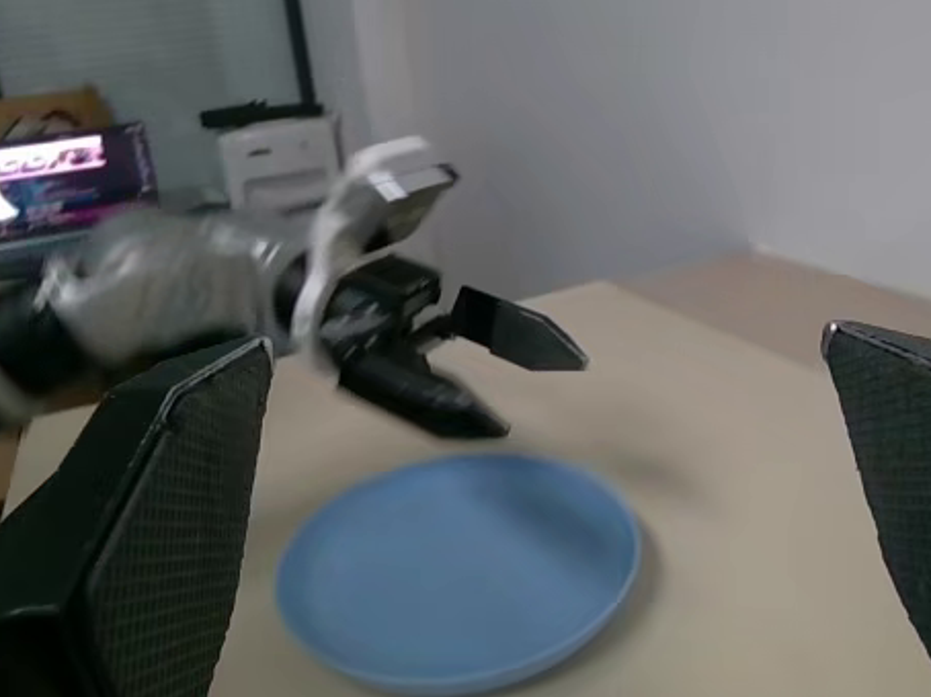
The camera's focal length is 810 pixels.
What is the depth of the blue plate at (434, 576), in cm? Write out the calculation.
Physical size ~ 18.1 cm
Edge pixels: (277, 576), (634, 576)
Size in pixels = 634 - 277 = 357 px
Depth = focal length * physical size / size in pixels = 810 * 18.1 / 357 = 41.1 cm
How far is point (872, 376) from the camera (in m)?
0.091
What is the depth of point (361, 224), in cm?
38.8
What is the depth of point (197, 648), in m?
0.074
